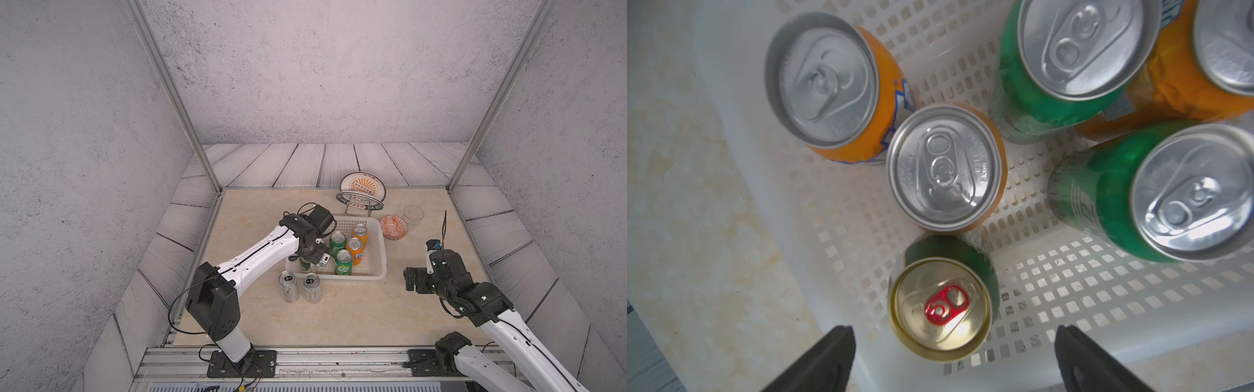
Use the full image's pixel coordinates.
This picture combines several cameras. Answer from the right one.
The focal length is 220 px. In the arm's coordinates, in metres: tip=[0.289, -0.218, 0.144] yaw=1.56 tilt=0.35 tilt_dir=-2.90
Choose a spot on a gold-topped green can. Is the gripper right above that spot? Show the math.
Gold-topped green can: pixel (938, 308)
Where the gripper would land: (949, 306)
Error right in the picture: about -0.005 m
Error up in the picture: about -0.002 m
Picture right, in the arm's axes = (cos(yaw), sin(yaw)) = (cos(1.56), sin(1.56)) = (0.011, 1.000)
Picture up, in the arm's axes = (-sin(yaw), cos(yaw)) = (-1.000, 0.011)
Move = error right * picture right + error up * picture up = -0.005 * (0.011, 1.000) + (-0.002) * (-1.000, 0.011) = (0.002, -0.005) m
Goal = tip + move = (0.289, -0.218) + (0.002, -0.005) = (0.291, -0.223) m
Length of the move = sqrt(0.002^2 + (-0.005)^2) = 0.005 m
Lined up (within 0.02 m)? 0.005 < 0.02, so yes
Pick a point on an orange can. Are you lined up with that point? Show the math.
Orange can: pixel (946, 166)
Where the gripper would land: (949, 306)
Error right in the picture: about -0.001 m
Error up in the picture: about 0.065 m
Picture right, in the arm's axes = (cos(yaw), sin(yaw)) = (cos(1.56), sin(1.56)) = (0.011, 1.000)
Picture up, in the arm's axes = (-sin(yaw), cos(yaw)) = (-1.000, 0.011)
Move = error right * picture right + error up * picture up = -0.001 * (0.011, 1.000) + 0.065 * (-1.000, 0.011) = (-0.065, 0.000) m
Goal = tip + move = (0.289, -0.218) + (-0.065, 0.000) = (0.224, -0.218) m
Length of the move = sqrt((-0.065)^2 + 0.000^2) = 0.065 m
Lined up (within 0.02 m)? 0.065 >= 0.02, so no
